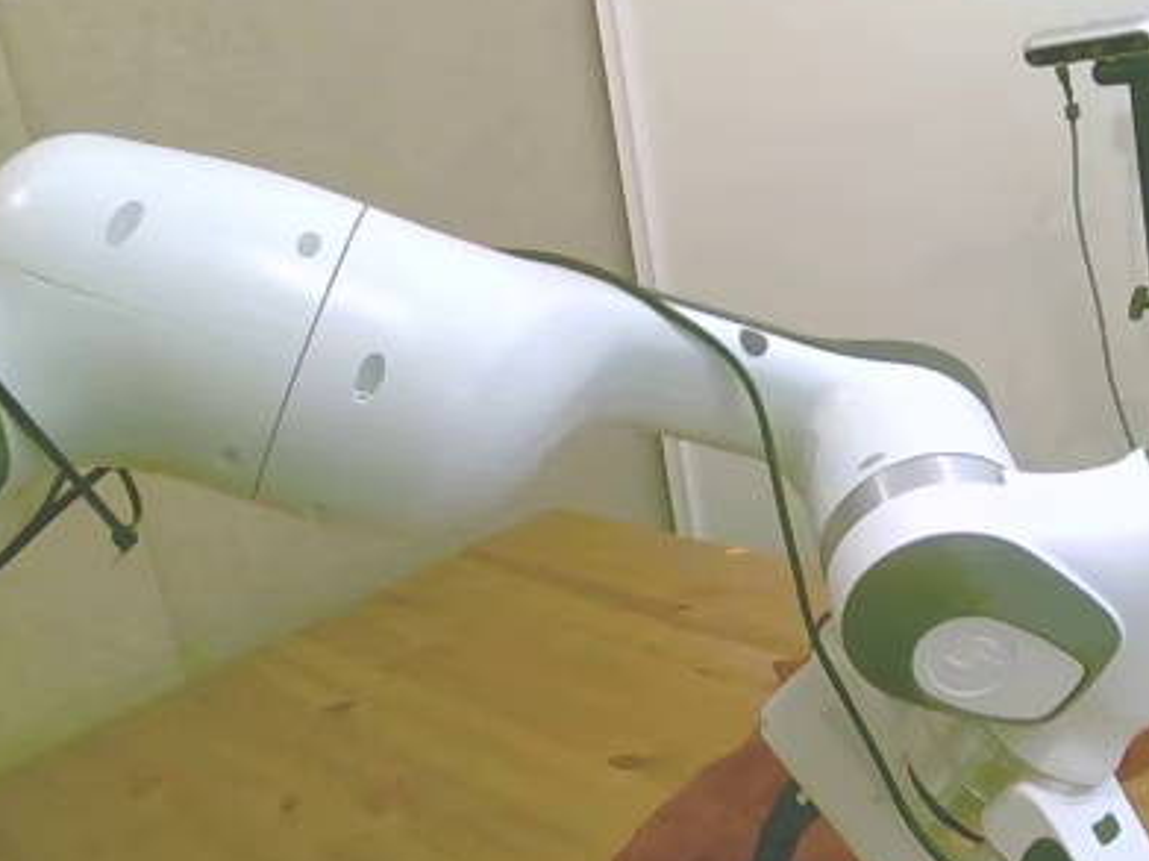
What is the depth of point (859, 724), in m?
0.57
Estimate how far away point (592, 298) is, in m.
0.44
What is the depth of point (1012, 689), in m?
0.44
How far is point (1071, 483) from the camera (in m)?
0.45
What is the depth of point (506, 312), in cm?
37.8
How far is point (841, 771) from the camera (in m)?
0.57
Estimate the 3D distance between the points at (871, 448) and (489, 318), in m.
0.18
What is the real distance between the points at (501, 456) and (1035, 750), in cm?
26.5
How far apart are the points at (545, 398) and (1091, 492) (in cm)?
21.7
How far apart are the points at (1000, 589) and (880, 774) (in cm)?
18.8
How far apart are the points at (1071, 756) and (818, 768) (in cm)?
14.6
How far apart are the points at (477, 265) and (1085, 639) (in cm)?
26.2
